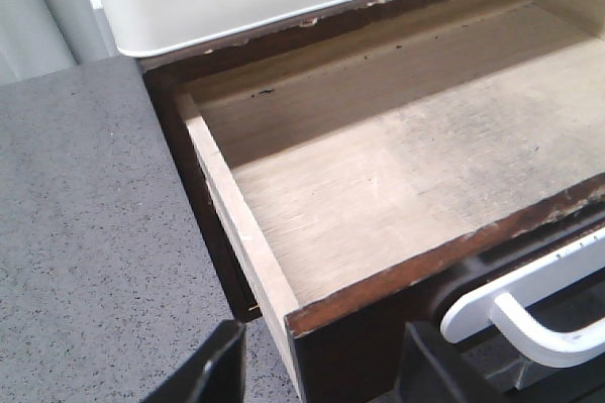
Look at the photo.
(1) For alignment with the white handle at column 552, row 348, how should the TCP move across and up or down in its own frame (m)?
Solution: 0.079 metres right, then 0.031 metres down
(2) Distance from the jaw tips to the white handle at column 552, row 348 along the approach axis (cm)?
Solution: approximately 4.7 centimetres
